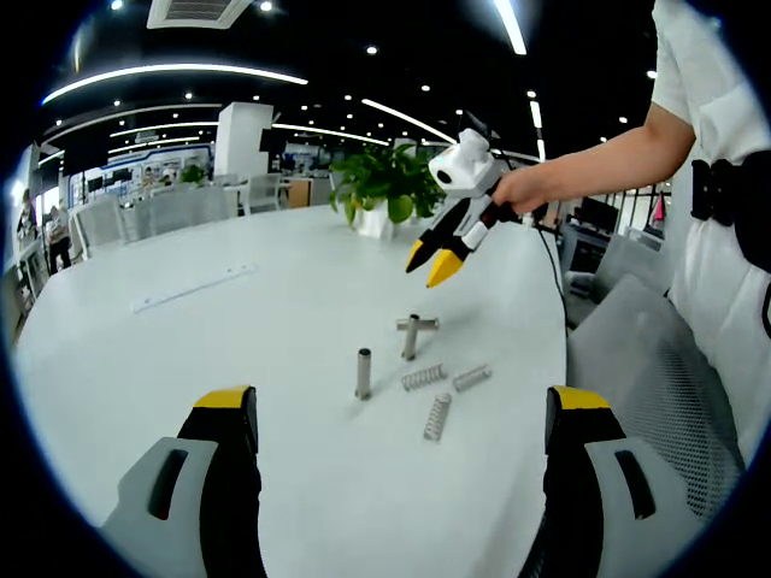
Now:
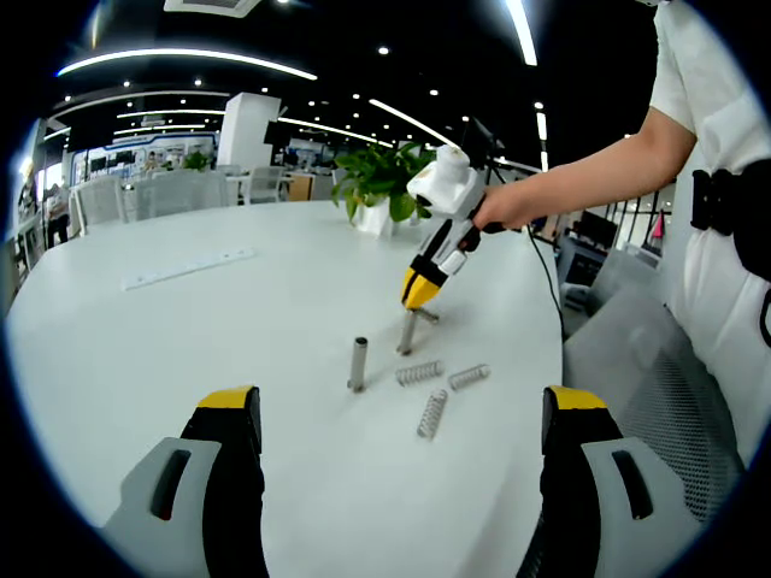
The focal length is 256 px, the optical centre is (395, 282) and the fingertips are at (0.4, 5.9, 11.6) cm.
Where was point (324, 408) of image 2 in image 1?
[329, 417]
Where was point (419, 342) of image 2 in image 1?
[423, 347]
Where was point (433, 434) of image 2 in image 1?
[439, 437]
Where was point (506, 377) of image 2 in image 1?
[510, 376]
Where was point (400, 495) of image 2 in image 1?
[408, 497]
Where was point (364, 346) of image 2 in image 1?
[368, 356]
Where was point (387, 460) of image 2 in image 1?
[395, 464]
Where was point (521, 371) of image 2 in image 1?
[524, 368]
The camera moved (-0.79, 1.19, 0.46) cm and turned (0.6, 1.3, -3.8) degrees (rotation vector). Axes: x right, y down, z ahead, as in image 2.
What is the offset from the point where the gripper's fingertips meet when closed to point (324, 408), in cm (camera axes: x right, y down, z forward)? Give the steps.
Match in image 1: (329, 417)
Lens distortion: too large to triangulate
Estimated depth ≈ 19.8 cm
Right of the camera ≈ -6.2 cm
Down from the camera ≈ 11.1 cm
From the fingertips = (right, down, depth) − fingertips = (-6.2, 11.1, 19.8) − (0.4, 5.9, 11.6) = (-6.6, 5.2, 8.2) cm
Between the fingers? no
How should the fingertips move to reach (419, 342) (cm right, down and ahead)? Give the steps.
Match in image 1: (423, 347)
Lens distortion: small
Corrected for the turn = (423, 347) rotated by (-0.6, -1.3, 3.8) degrees = (413, 351)
Shift in y = 351 − 342 = 9 px, too small to triangulate
Estimated depth ≈ 31.8 cm
Right of the camera ≈ 3.1 cm
Down from the camera ≈ 7.7 cm
From the fingertips = (right, down, depth) − fingertips = (3.1, 7.7, 31.8) − (0.4, 5.9, 11.6) = (2.7, 1.8, 20.2) cm
Between the fingers? no
